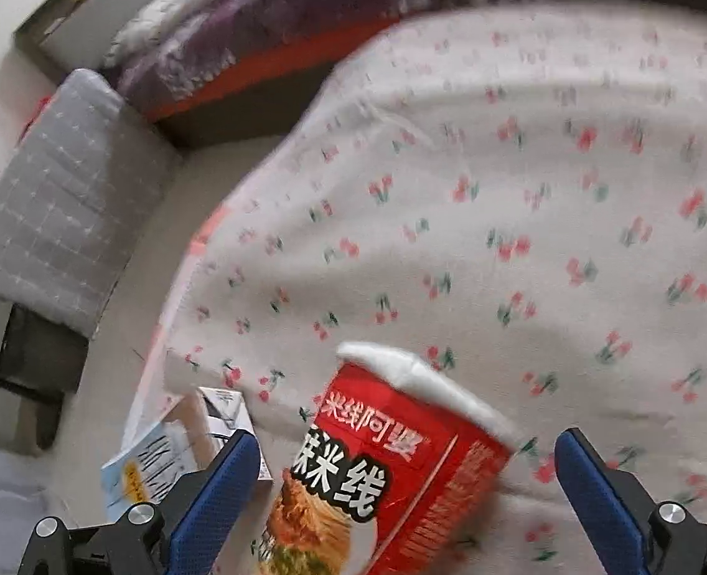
**Question:** From this vantage point, how far off is the spot at pixel (663, 431)? Give it in centimeters. Number only.
**Answer:** 9.0

**Question:** Which is nearest the camera out of the spot at pixel (226, 164) and the spot at pixel (414, 488)?
**Answer:** spot at pixel (414, 488)

**Question:** Give me the depth of the spot at pixel (508, 275). Give it in centimeters. Number only.
**Answer:** 14.3

